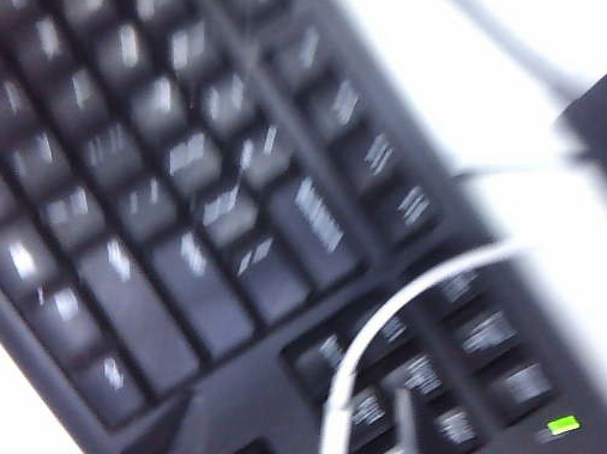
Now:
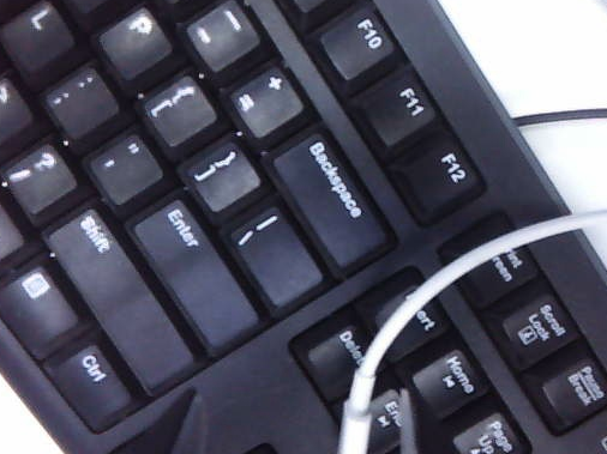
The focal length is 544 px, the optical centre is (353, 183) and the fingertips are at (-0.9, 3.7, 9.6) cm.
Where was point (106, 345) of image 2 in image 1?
[125, 355]
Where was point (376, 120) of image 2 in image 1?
[349, 170]
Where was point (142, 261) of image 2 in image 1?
[157, 284]
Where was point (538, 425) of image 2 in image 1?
[491, 418]
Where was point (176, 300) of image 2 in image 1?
[186, 317]
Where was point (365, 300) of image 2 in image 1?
[343, 313]
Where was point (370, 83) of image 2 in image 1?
[344, 141]
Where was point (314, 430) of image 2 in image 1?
[302, 426]
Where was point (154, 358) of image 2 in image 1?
[164, 366]
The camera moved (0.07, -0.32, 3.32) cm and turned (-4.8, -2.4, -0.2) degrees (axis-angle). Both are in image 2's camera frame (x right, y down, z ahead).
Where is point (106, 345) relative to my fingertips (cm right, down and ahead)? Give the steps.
In image 1: (125, 355)
Lens distortion: small
Corrected for the turn = (125, 355) rotated by (4.8, 2.4, 0.2) degrees = (156, 303)
Parallax in x = 156 − 106 = 50 px
Pixels from centre = 156 − 353 = -197 px
Depth = (focal length × move right − pixels from centre × move ahead) / parallax = (544 × 0.07 − (-197) × 3.32) / 50 = (38.08 − (-654.04)) / 50 = 692.12 / 50 = 13.8 cm
Right of the camera = (x − centre x) × depth / focal length = (106 − 353) × 13.8 / 544 = -6.3 cm
Down from the camera = (y − centre y) × depth / focal length = (345 − 183) × 13.8 / 544 = 4.1 cm
Offset = (right, down, depth) − fingertips = (-6.3, 4.1, 13.8) − (-0.9, 3.7, 9.6) = (-5.4, 0.4, 4.2) cm
Between the fingers? no
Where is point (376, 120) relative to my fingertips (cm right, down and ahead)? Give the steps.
In image 1: (349, 170)
Lens distortion: small
Corrected for the turn = (349, 170) rotated by (4.8, 2.4, 0.2) degrees = (372, 124)
Parallax in x = 372 − 376 = -4 px, too small to triangulate
Depth by eye ≈ 13.5 cm
Right of the camera = (x − centre x) × depth / focal length = (376 − 353) × 13.5 / 544 = 0.6 cm
Down from the camera = (y − centre y) × depth / focal length = (120 − 183) × 13.5 / 544 = -1.6 cm
Offset = (right, down, depth) − fingertips = (0.6, -1.6, 13.5) − (-0.9, 3.7, 9.6) = (1.5, -5.3, 3.9) cm
Between the fingers? no
